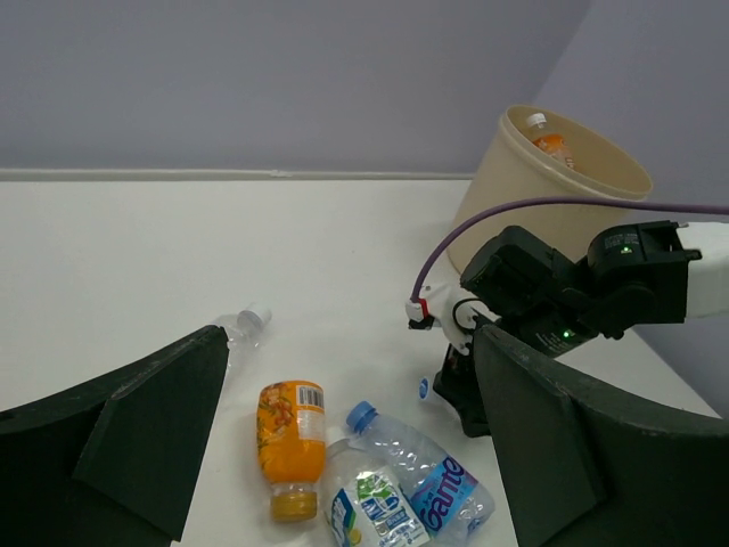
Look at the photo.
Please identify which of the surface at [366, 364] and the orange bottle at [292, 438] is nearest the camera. the orange bottle at [292, 438]
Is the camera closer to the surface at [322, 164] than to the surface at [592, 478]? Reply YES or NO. NO
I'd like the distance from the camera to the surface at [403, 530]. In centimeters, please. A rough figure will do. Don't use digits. thirty-six centimetres
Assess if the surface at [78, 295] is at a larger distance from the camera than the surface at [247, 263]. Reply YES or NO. NO
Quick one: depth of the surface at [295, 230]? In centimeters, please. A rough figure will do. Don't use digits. sixty-nine centimetres
